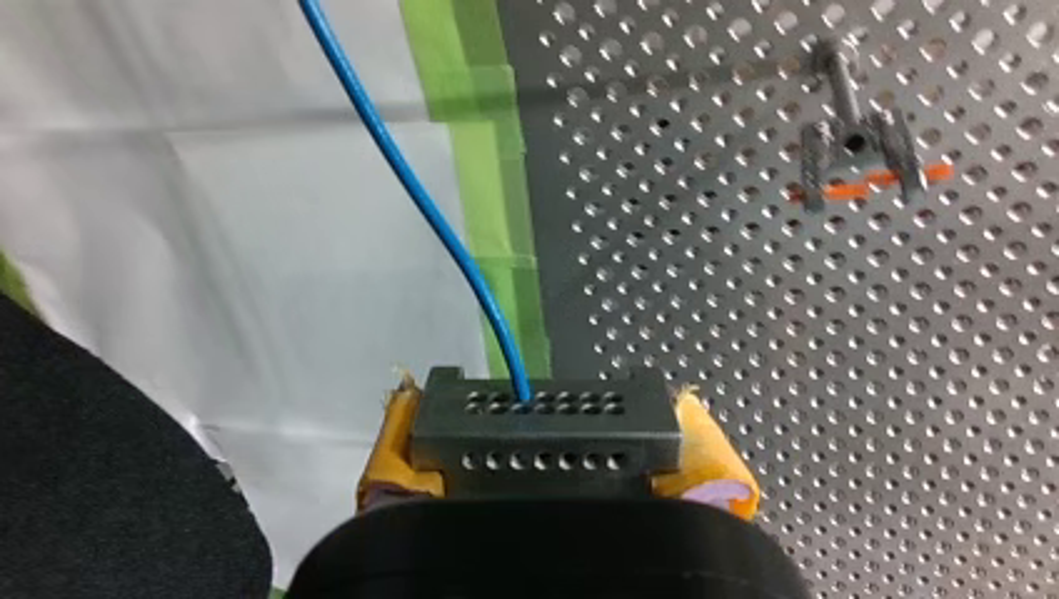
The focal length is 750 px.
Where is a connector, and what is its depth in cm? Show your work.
Position in the image: (545, 425)
Endpoints: (413, 433), (678, 433)
Size in pixels = 678 − 413 = 265 px
Real size ≈ 4.0 cm
Depth = focal length × real size / size in pixels = 750 × 4.0 / 265 = 11.3 cm
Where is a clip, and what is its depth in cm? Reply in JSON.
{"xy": [860, 141], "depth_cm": 24.6}
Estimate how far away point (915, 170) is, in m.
0.21
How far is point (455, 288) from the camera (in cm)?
46.1
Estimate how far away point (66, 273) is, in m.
0.56
